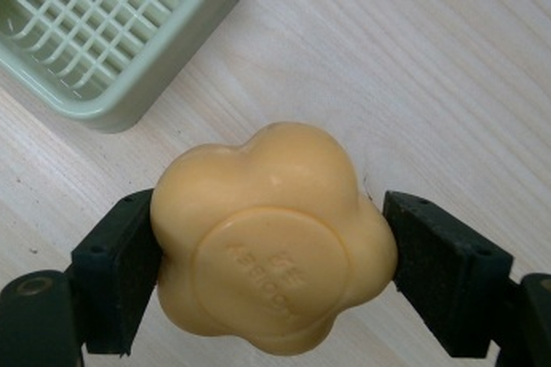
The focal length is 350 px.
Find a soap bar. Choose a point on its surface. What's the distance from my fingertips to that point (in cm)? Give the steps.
Where the fingertips would meet: pixel (267, 217), depth: about 11.2 cm
Soap bar: pixel (275, 238), depth: about 7.4 cm
Ahead = object depth - fingertip depth = 7.4 - 11.2 = -3.8 cm
Right of the fingertips: about -0.1 cm
Down from the fingertips: about 0.2 cm
Distance = sqrt(ahead^2 + right^2 + down^2) = sqrt((-3.8)^2 + (-0.1)^2 + 0.2^2) = 3.8 cm
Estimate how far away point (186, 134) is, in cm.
17.5
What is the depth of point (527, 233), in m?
0.179
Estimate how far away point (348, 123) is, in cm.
17.6
